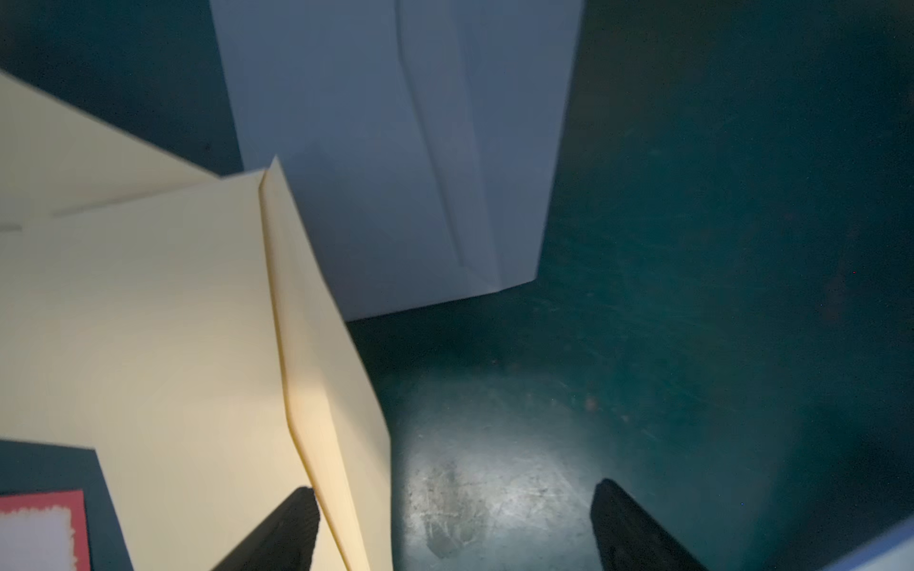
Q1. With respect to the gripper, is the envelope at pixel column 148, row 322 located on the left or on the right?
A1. Left.

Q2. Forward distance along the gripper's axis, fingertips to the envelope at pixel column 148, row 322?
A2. About 70 mm.

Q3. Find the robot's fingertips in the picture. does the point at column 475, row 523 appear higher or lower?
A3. Lower.

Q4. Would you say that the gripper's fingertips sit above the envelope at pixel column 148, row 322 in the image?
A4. No.

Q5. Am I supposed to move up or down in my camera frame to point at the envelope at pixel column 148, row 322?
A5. Up.

